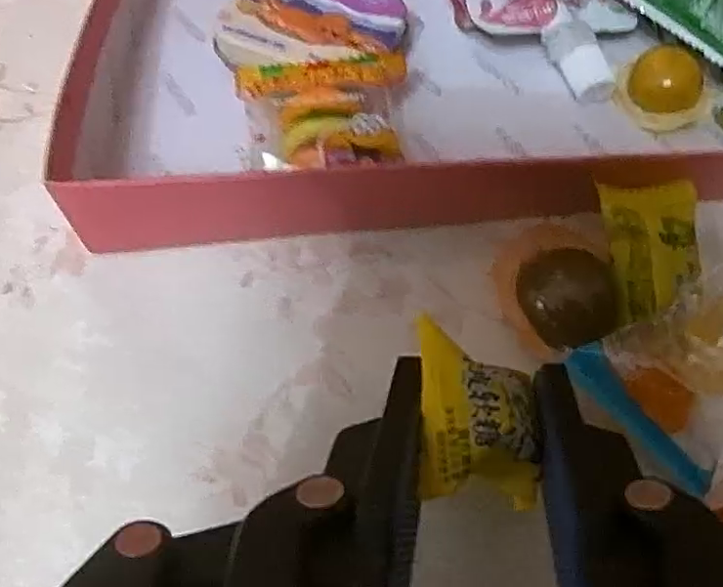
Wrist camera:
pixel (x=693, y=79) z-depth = 0.167 m
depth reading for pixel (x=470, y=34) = 0.196 m
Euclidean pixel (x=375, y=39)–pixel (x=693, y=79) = 0.107 m
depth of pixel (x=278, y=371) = 0.144 m
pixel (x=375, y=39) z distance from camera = 0.171 m
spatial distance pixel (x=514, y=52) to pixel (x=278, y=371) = 0.135 m
